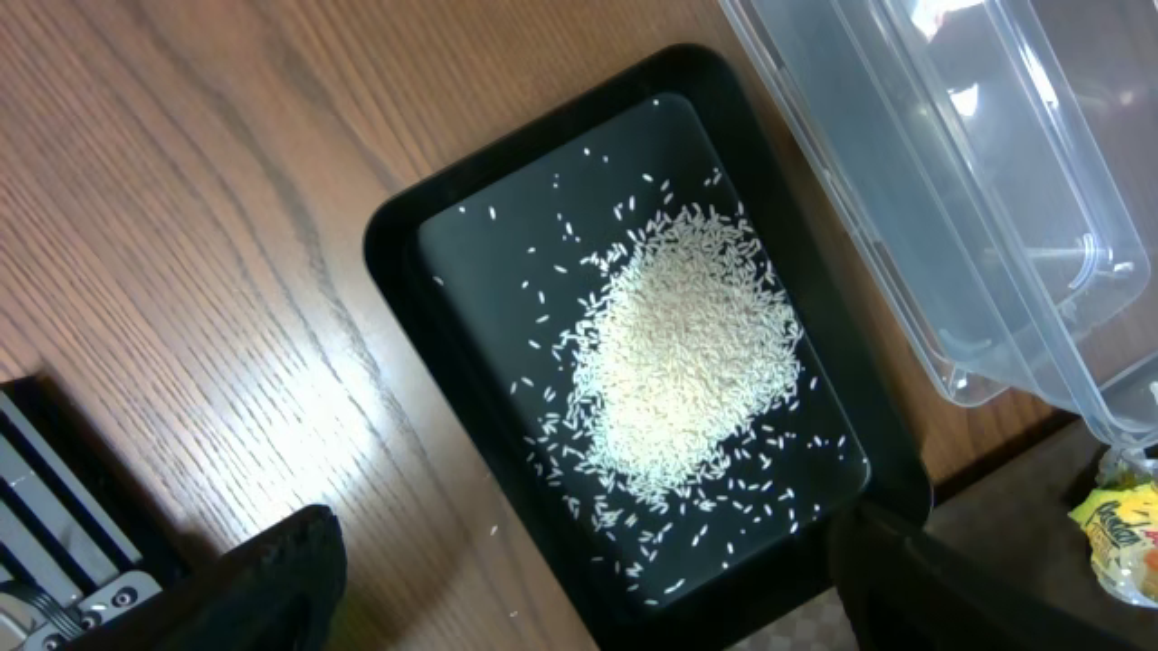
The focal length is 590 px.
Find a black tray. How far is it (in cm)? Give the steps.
Pixel: (664, 120)
Edges: (526, 127), (789, 608)
Span in the image = √((789 - 526)² + (608 - 127)²) = 548 px
Actual span ≈ 29.0 cm
Distance from the camera = focal length × actual span / span in the image = 590 × 29.0 / 548 = 31.2 cm
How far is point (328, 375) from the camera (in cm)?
30.2
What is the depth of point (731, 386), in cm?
31.8
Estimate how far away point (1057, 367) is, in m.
0.237
